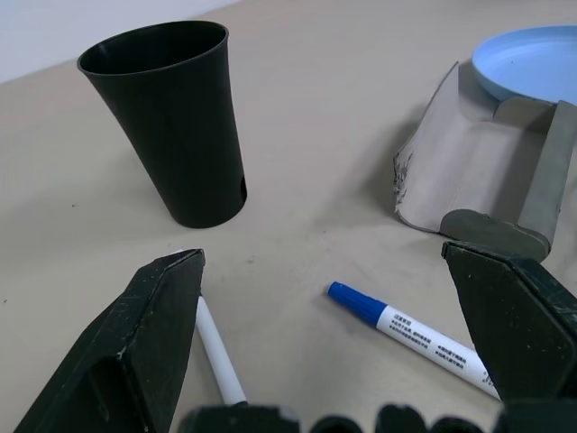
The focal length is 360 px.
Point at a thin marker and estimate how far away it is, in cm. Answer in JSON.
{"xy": [445, 352], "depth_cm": 14.3}
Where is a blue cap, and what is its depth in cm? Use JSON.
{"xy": [370, 308], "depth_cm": 16.2}
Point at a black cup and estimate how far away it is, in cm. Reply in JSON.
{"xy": [159, 76], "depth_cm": 14.9}
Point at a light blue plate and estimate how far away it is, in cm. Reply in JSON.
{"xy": [526, 62], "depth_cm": 32.8}
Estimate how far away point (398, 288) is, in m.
0.178
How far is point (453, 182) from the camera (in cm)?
22.7
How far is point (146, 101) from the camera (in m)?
0.157
